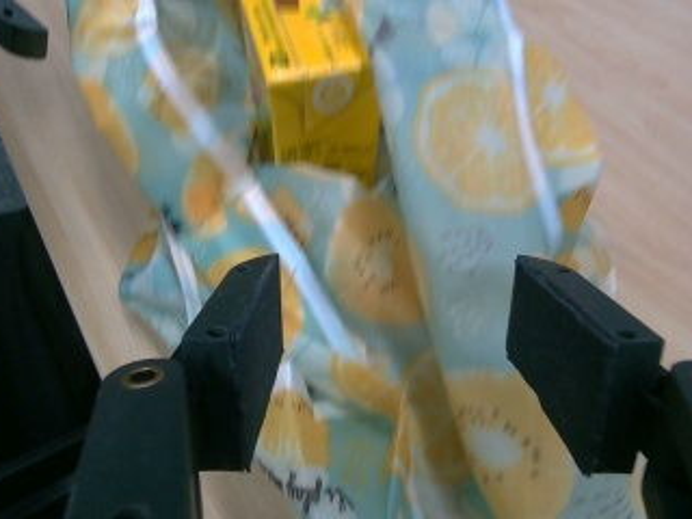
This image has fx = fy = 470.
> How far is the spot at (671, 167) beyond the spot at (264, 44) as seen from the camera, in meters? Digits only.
0.131
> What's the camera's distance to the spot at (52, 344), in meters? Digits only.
0.266
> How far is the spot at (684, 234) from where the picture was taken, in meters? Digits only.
0.258
